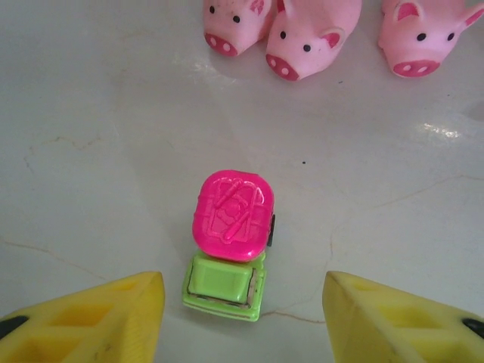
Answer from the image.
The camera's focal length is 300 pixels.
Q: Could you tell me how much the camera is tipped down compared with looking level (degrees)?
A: Approx. 78 deg
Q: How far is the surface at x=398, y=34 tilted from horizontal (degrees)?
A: Approx. 74 deg
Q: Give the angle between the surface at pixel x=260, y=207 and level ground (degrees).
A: Approx. 24 deg
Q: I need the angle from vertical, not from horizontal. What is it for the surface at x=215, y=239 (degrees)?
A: Approx. 76 deg
